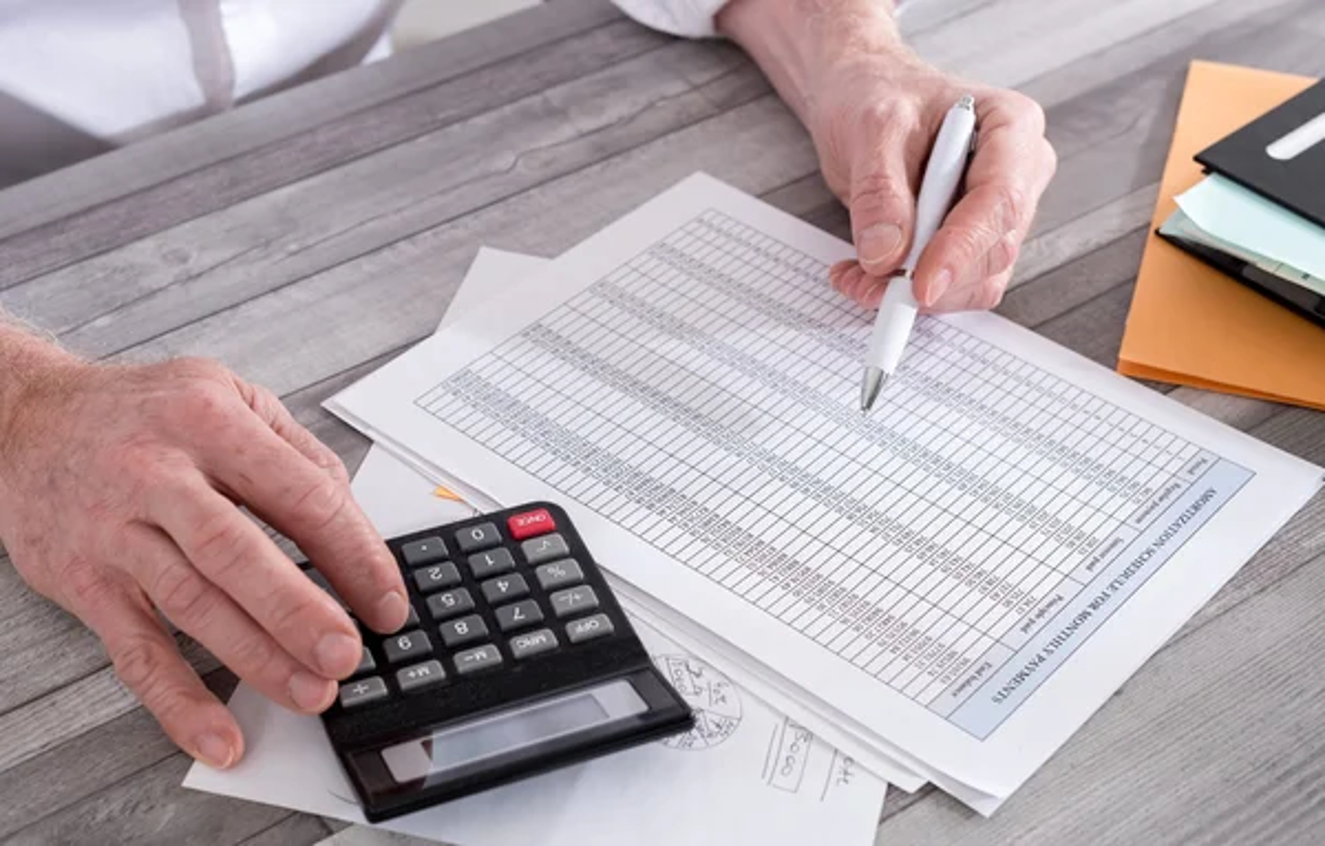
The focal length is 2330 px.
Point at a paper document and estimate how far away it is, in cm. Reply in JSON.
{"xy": [838, 502], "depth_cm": 82.4}
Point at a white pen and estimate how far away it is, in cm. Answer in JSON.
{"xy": [926, 228], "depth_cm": 90.3}
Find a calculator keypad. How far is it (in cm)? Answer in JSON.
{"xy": [480, 608], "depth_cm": 76.6}
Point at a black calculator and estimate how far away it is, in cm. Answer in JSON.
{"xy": [495, 665], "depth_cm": 74.8}
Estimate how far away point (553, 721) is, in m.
0.736
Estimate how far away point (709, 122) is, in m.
1.028
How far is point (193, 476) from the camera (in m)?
0.755
